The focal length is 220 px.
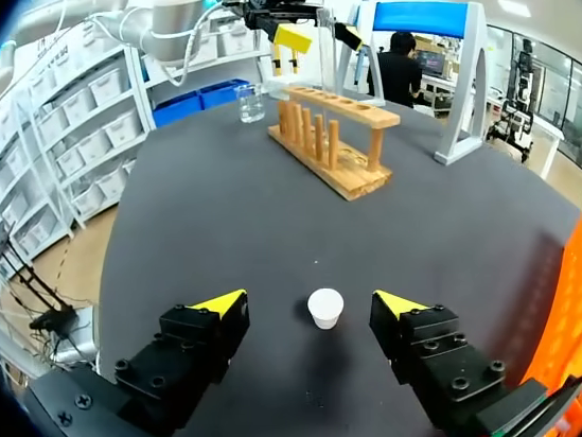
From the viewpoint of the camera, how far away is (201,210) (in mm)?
255

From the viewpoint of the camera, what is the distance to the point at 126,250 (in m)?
0.220

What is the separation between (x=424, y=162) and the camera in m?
0.276

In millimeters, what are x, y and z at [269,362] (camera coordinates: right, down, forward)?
(-16, 96, 127)

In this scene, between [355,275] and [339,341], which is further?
[355,275]

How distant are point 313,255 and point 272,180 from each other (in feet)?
0.423

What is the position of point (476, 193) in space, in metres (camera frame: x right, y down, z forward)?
(0.238, -0.031, 0.215)

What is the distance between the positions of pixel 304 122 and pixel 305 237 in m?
0.164

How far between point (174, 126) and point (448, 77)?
2216mm

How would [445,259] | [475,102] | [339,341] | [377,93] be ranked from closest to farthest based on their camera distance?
[339,341] < [445,259] < [475,102] < [377,93]

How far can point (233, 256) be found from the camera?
0.655 feet

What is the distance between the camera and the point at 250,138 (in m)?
0.402

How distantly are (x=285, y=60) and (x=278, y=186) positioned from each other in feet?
8.030

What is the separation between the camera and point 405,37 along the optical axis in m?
1.037

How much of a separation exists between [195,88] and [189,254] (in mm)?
2349

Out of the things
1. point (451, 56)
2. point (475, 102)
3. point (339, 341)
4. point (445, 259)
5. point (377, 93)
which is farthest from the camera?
point (451, 56)

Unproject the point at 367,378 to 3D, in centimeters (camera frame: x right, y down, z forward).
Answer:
(4.5, 10.2, 10.9)

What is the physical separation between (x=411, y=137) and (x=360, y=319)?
343mm

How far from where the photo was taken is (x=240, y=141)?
39.8 cm

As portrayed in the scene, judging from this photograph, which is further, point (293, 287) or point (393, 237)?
point (393, 237)

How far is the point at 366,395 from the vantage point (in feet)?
0.330

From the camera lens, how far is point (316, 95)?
0.272 meters

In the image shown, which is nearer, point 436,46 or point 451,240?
point 451,240
